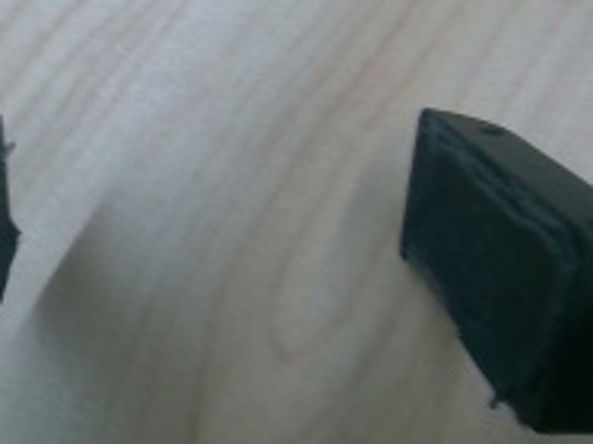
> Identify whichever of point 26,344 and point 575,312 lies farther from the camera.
Of the two, point 26,344 and point 575,312, the farther is point 26,344.
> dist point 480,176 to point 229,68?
A straight line from point 480,176 to point 229,68 would be 0.054 meters long.
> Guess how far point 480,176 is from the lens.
From where the picture was taken, point 480,176 is about 0.087 meters away.
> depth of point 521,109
From where the picture was taken, point 521,109 is about 0.123 meters away.
